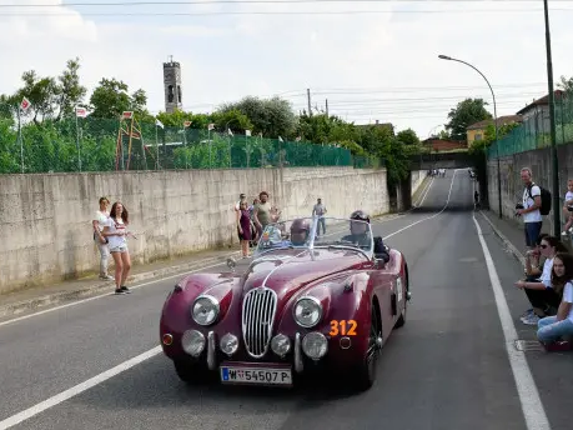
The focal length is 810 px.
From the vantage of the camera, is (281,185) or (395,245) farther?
(281,185)

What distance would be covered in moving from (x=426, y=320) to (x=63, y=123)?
35.7ft

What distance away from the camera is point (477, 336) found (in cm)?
916

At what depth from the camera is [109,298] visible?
1415 cm

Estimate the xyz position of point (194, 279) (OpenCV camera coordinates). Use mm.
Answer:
(-844, 590, 7579)

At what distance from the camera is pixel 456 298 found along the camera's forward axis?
1235cm

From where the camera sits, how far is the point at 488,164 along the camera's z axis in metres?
61.0

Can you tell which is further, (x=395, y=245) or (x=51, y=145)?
(x=395, y=245)

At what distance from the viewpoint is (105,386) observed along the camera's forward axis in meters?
7.35

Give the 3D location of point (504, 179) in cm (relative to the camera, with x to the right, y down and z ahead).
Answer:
(1161, -189, 4264)

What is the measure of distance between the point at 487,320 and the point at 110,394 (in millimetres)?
5110

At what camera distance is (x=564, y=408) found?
619 centimetres

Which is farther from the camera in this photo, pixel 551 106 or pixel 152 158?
pixel 152 158

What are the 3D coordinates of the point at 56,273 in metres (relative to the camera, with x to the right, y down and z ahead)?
(-4.59, 1.16, 16.72)

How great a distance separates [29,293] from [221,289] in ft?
28.6

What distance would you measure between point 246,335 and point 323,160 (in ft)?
130

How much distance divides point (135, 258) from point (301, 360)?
559 inches

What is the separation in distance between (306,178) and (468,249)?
18.5 m

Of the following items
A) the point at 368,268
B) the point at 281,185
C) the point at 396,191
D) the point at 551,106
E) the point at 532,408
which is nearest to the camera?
the point at 532,408

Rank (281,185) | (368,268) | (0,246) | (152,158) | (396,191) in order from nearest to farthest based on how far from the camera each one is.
(368,268)
(0,246)
(152,158)
(281,185)
(396,191)

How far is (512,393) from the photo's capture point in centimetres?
670

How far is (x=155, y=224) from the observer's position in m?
21.6

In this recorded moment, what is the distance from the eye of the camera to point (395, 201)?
259 ft
